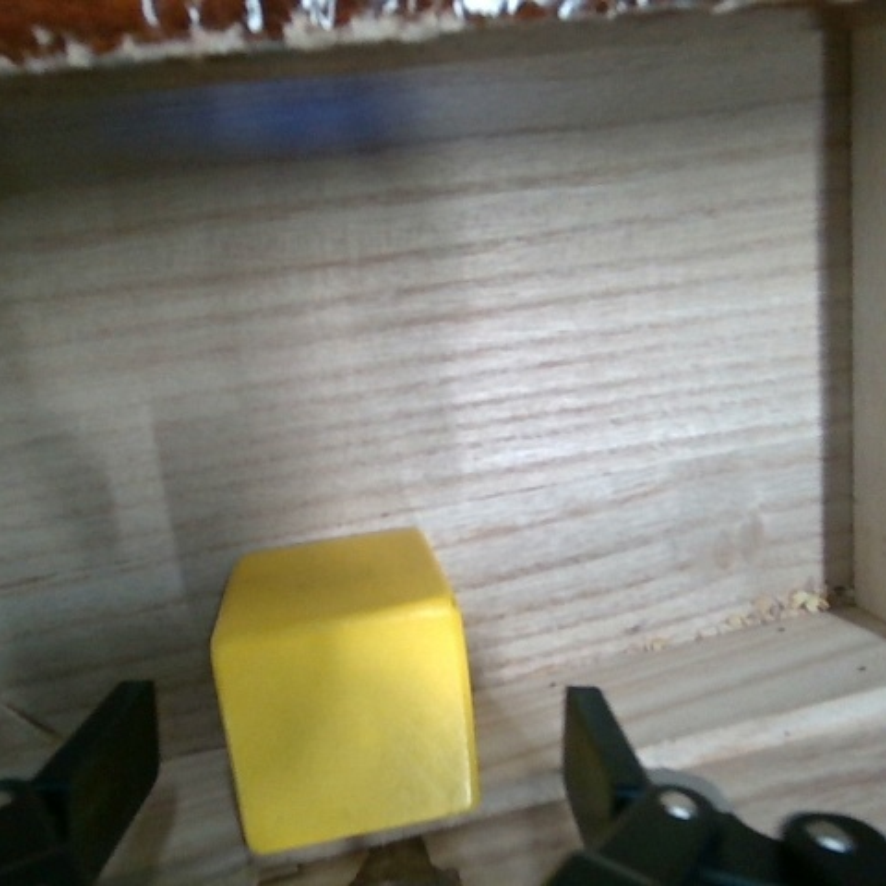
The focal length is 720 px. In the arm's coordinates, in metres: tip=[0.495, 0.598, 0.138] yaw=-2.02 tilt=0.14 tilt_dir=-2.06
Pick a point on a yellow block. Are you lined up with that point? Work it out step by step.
Yellow block: at (346, 687)
Spot straight below the gripper: (367, 705)
Gap right in the image ≈ -0.006 m
Gap up in the image ≈ 0.015 m
Image right, in the arm's axes = (cos(yaw), sin(yaw)) = (cos(-2.02), sin(-2.02)) = (-0.434, -0.901)
Image up, in the arm's axes = (-sin(yaw), cos(yaw)) = (0.901, -0.434)
Move = gap right · image right + gap up · image up = -0.006 · (-0.434, -0.901) + 0.015 · (0.901, -0.434) = (0.016, -0.001) m
New position = tip + move = (0.495, 0.598) + (0.016, -0.001) = (0.511, 0.597) m
Distance to move = √(0.016² + (-0.001)²) = 0.016 m
Lined up (within 0.02 m)? 0.016 < 0.02, so yes
